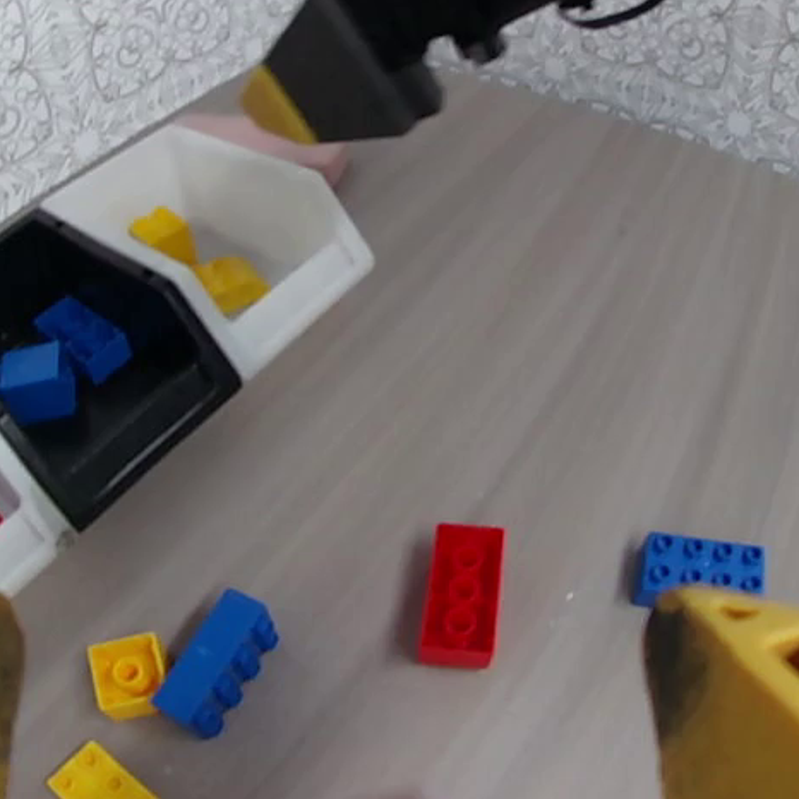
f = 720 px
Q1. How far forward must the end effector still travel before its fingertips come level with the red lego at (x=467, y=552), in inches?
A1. 6.1 in ahead.

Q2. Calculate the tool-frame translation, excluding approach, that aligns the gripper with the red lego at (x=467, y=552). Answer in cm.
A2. Move 6.4 cm to the right and 15.4 cm down.

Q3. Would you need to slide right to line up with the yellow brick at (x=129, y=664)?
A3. No

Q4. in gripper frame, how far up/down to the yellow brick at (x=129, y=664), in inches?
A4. Move 7.1 in down.

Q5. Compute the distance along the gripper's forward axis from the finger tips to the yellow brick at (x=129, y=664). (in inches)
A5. 4.3 in from the fingertips.

